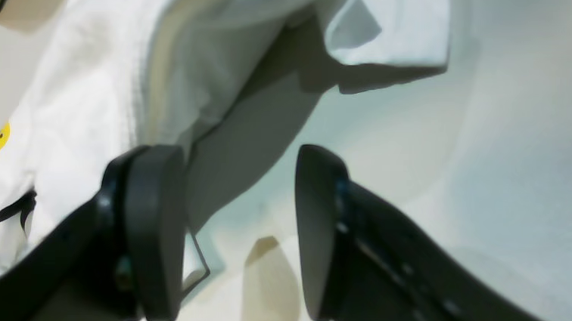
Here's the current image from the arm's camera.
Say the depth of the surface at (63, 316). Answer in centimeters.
6.5 centimeters

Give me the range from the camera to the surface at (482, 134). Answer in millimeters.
150 millimeters

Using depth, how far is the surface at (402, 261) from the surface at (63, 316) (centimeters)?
5.7 centimeters

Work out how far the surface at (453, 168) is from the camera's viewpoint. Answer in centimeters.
15.1 centimeters

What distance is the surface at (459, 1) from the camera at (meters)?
0.173 meters

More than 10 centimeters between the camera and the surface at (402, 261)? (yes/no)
No

